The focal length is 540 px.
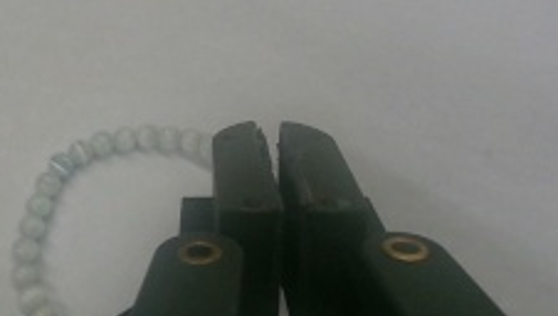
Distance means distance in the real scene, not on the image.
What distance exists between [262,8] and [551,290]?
10.8 centimetres

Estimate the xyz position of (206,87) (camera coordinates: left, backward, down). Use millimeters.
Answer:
(21, -150, -20)

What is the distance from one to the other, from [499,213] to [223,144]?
7.4 centimetres

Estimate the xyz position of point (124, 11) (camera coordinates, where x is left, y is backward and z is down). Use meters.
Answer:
(0.048, -0.162, -0.045)

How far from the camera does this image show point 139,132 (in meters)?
0.14

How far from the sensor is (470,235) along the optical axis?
0.13 m

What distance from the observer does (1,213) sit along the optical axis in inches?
5.05

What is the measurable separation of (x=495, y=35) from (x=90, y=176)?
12.2 cm

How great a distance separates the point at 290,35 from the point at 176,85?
0.121 feet

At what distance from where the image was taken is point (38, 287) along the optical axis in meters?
0.12

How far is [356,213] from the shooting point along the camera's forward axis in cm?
8.1

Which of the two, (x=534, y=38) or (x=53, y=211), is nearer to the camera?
(x=53, y=211)

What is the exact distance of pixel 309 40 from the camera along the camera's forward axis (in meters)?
0.16

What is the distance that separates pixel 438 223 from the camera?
13.4 centimetres

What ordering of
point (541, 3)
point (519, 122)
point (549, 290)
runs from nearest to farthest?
1. point (549, 290)
2. point (519, 122)
3. point (541, 3)

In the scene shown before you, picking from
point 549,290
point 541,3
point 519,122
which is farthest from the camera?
point 541,3

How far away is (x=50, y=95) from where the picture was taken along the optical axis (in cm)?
14.6

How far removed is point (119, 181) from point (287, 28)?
0.221 ft

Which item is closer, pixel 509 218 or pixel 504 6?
pixel 509 218

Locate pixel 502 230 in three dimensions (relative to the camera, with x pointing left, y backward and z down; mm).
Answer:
(-53, -134, 18)

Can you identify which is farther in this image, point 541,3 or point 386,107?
point 541,3

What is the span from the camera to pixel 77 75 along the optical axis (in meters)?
0.15
